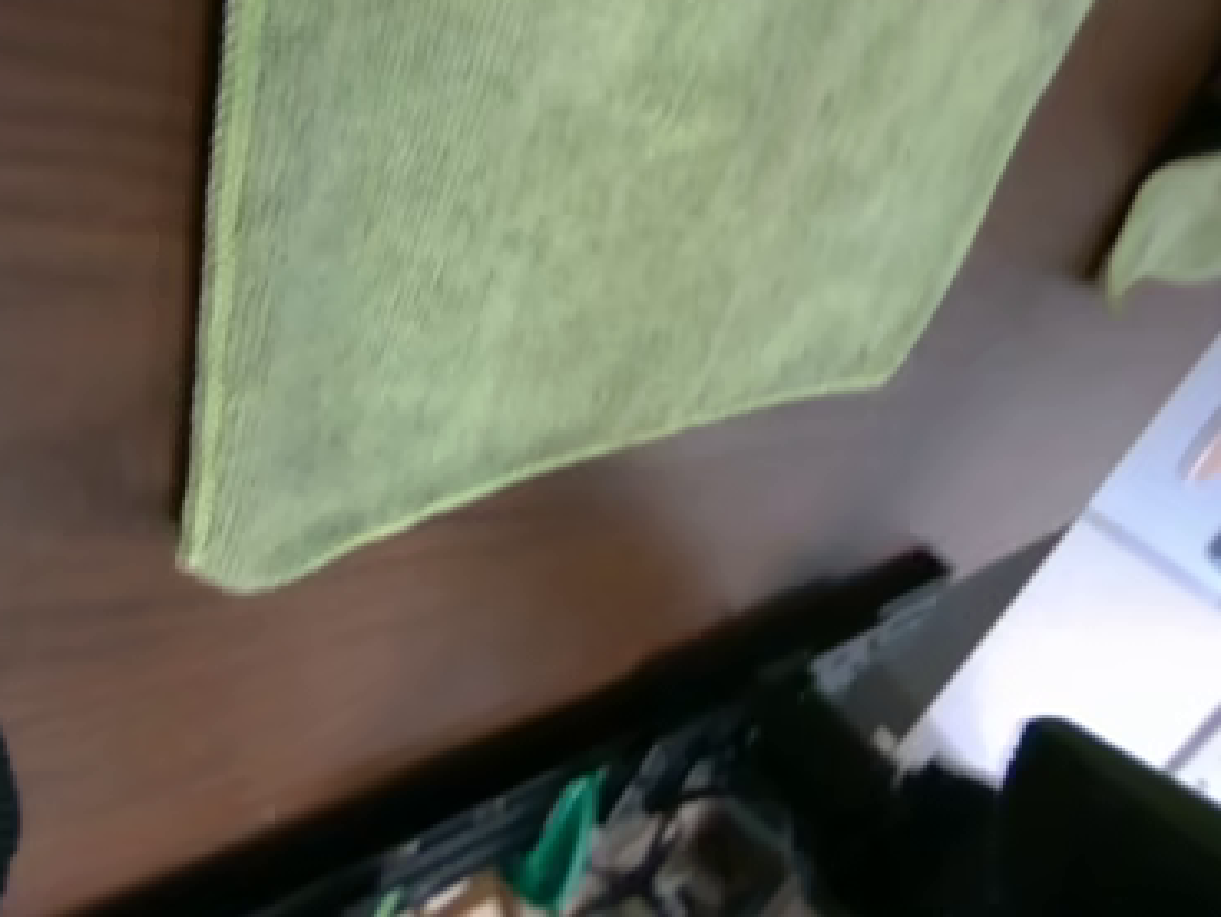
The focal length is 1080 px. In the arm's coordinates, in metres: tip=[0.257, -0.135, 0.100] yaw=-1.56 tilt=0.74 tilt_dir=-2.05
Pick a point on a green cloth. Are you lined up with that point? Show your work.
Green cloth: at (653, 28)
Spot straight below the gripper: (4, 190)
Error right in the picture: about 0.133 m
Error up in the picture: about -0.013 m, after correcting for the viewing angle (in raw pixels, the point is above the landing spot)
Picture right, in the arm's axes = (cos(yaw), sin(yaw)) = (cos(-1.56), sin(-1.56)) = (0.011, -1.000)
Picture up, in the arm's axes = (-sin(yaw), cos(yaw)) = (1.000, 0.011)
Move = error right * picture right + error up * picture up = 0.133 * (0.011, -1.000) + (-0.013) * (1.000, 0.011) = (-0.012, -0.133) m
Target = tip + move = (0.257, -0.135) + (-0.012, -0.133) = (0.245, -0.268) m
Length of the move = sqrt((-0.012)^2 + (-0.133)^2) = 0.134 m
Lined up (within 0.02 m)? 0.134 >= 0.02, so no
